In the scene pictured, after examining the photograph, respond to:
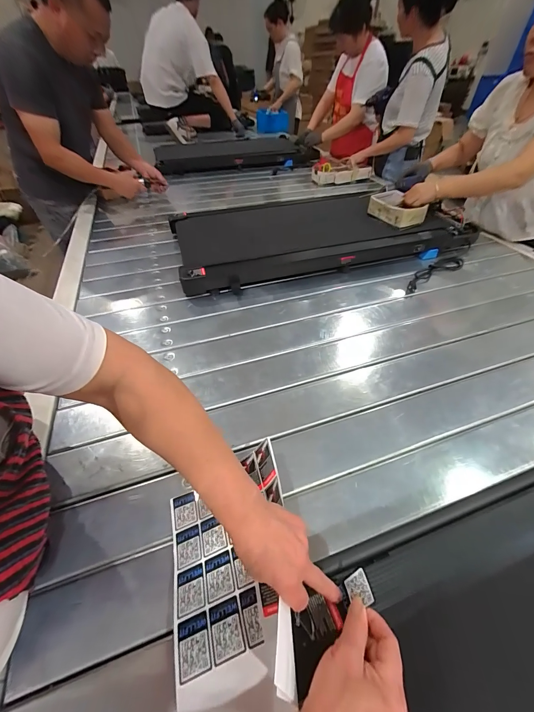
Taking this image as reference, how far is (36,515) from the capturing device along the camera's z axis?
29.1 centimetres

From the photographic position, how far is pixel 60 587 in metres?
0.381

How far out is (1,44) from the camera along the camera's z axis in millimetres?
940

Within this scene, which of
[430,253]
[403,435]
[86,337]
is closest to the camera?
[86,337]

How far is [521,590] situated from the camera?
21.47 inches

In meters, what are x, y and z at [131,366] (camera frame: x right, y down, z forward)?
(-0.123, 0.009, 0.260)

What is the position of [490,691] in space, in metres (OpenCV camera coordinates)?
(0.361, 0.541, 0.461)

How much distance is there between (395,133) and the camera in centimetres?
158.9

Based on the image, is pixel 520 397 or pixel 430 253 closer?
pixel 520 397

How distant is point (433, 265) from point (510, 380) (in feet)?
1.663

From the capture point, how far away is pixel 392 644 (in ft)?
0.846

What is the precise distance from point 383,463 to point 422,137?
1.939 meters

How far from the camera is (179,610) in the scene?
0.334 meters

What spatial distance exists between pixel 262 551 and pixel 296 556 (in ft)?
0.120

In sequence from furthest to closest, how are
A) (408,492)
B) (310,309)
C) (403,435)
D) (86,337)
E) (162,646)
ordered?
1. (310,309)
2. (403,435)
3. (408,492)
4. (162,646)
5. (86,337)

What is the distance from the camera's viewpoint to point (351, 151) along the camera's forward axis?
6.680 ft

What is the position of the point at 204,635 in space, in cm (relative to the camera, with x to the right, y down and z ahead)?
(-6.7, 30.2, 30.9)

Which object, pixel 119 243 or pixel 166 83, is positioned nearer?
pixel 119 243

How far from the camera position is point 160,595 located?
374mm

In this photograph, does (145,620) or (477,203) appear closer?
(145,620)

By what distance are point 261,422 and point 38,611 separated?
1.287 ft

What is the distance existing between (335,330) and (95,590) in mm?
677

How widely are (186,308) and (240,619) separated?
2.233ft
